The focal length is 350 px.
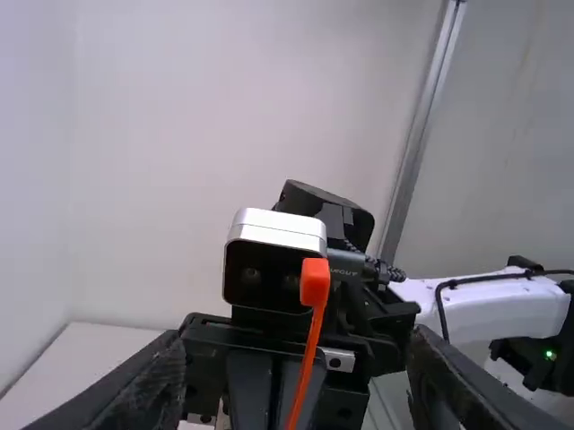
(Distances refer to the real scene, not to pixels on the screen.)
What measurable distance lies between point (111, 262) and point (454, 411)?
3.179 feet

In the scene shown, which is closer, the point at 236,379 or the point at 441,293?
the point at 236,379

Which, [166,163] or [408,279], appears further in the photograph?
[166,163]

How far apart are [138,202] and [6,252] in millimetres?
282

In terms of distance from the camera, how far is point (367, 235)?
264 millimetres

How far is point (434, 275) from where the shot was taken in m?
0.991

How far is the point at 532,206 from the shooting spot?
3.111 feet

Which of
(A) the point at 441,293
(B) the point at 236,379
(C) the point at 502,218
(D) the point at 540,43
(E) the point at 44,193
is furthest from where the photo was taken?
(C) the point at 502,218

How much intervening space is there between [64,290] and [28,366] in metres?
0.182

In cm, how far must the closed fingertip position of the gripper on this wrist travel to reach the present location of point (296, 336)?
9.2

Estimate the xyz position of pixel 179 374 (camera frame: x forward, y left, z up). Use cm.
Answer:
(9.3, 3.1, -4.1)

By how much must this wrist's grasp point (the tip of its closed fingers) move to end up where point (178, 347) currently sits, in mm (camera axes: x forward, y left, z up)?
(-4, 31, 1)

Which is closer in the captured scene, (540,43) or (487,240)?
(540,43)

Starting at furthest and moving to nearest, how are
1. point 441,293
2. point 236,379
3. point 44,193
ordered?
point 44,193
point 441,293
point 236,379

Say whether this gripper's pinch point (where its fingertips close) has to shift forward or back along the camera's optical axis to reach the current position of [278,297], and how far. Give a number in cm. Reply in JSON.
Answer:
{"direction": "forward", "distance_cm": 6.6}

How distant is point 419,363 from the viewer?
87mm

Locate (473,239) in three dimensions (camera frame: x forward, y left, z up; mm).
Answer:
(970, -496, -59)

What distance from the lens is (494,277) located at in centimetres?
36.9

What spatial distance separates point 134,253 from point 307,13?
0.707 meters

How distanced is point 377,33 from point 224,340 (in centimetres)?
82.3

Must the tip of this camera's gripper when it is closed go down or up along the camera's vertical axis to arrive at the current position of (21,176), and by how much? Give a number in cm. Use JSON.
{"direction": "up", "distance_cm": 11.3}

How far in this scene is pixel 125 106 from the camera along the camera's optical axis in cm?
79.2

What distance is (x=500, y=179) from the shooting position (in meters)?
0.921

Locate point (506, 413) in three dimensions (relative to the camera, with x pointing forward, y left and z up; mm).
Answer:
(55, -33, -31)

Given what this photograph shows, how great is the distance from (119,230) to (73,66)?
385 mm

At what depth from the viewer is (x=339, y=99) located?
83.4 cm

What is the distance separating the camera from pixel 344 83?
32.41 inches
